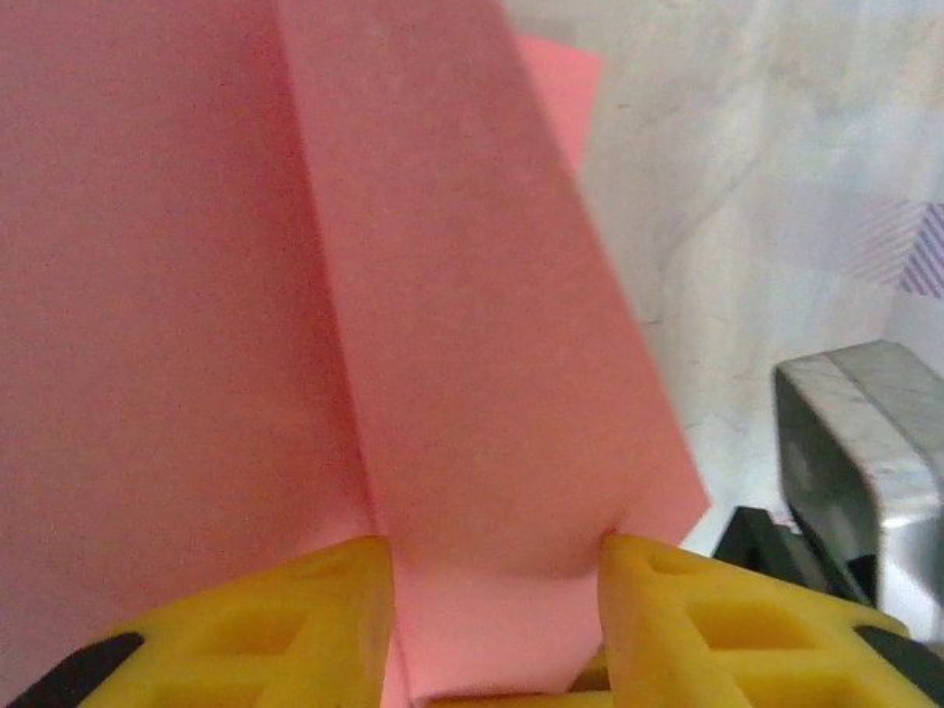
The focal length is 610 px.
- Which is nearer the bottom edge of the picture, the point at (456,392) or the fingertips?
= the fingertips
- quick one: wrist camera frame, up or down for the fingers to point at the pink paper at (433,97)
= up
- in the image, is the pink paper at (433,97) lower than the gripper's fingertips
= no
